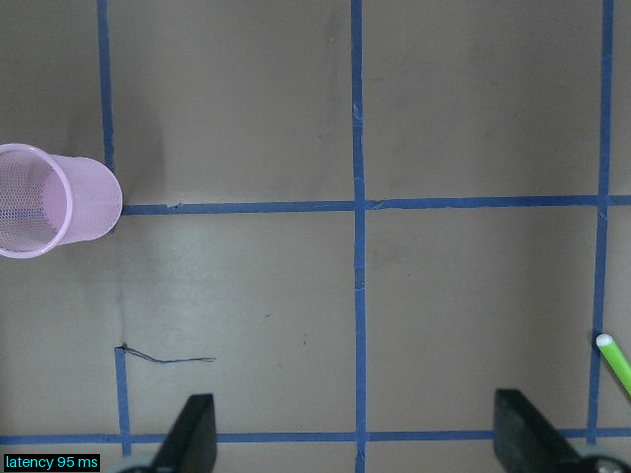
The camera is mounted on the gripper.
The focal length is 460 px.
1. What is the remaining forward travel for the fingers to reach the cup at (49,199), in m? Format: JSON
{"answer_m": 0.300}
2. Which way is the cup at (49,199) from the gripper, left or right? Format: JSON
{"answer": "left"}
